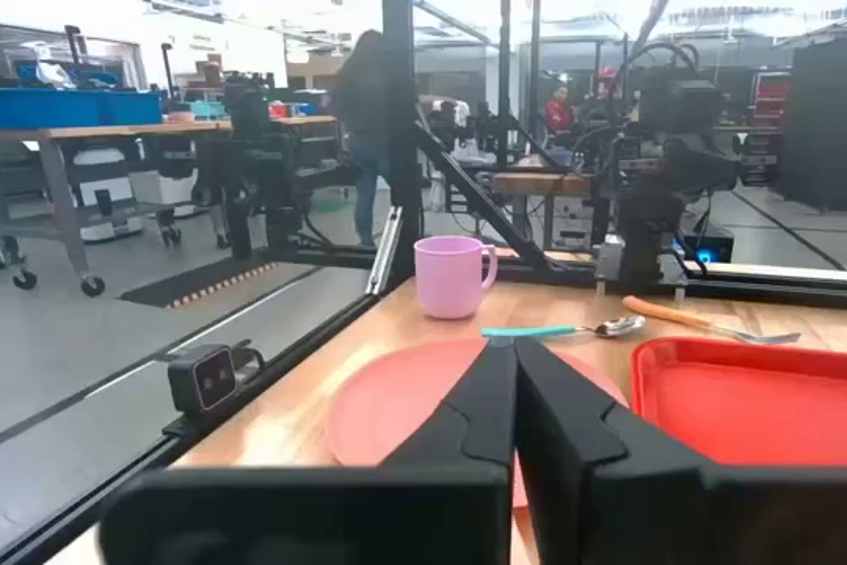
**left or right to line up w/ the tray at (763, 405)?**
Right.

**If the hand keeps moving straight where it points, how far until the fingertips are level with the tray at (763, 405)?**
11 in.

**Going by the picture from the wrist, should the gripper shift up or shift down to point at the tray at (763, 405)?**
Down.

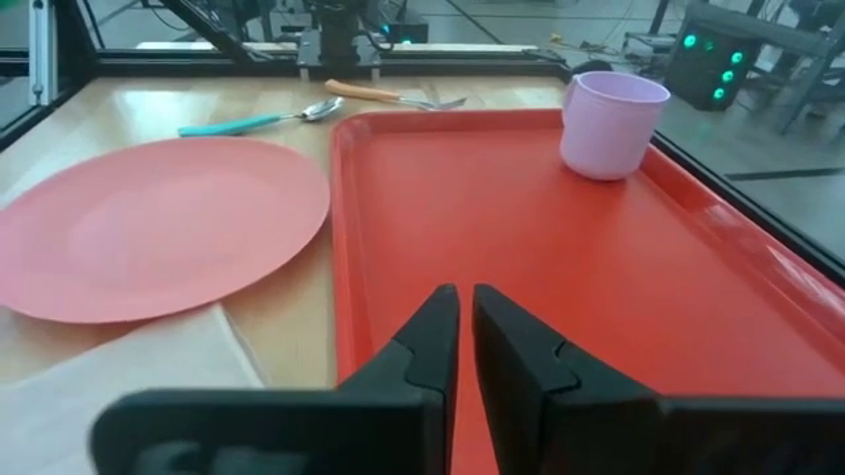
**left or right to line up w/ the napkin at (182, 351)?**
Left.

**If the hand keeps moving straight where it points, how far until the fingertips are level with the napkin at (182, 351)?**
4 in.

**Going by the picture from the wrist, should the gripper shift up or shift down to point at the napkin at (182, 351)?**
Down.

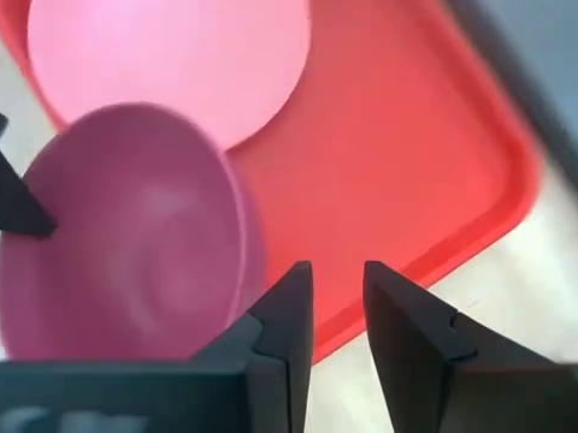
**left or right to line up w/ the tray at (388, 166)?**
Right.

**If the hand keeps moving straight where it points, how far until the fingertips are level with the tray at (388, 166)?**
10 in.

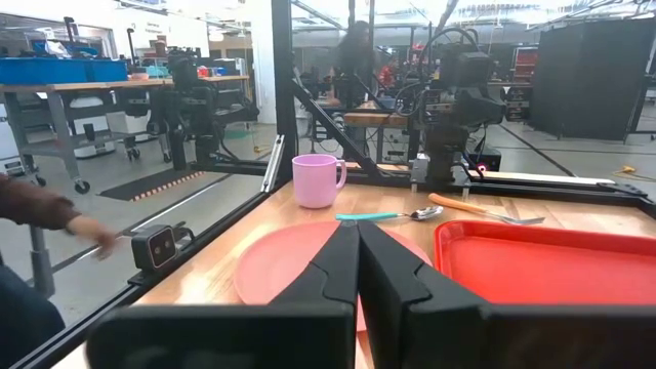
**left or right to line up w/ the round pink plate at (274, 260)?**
Left.

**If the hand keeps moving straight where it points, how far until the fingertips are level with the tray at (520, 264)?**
11 in.

